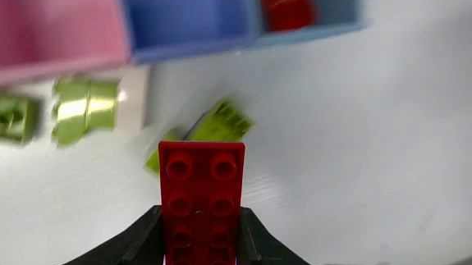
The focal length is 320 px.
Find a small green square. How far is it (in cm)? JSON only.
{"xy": [7, 117], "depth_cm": 22.5}
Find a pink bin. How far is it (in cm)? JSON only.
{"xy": [15, 29], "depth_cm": 21.7}
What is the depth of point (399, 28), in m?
0.28
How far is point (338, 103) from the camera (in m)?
0.29
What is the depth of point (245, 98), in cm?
27.5
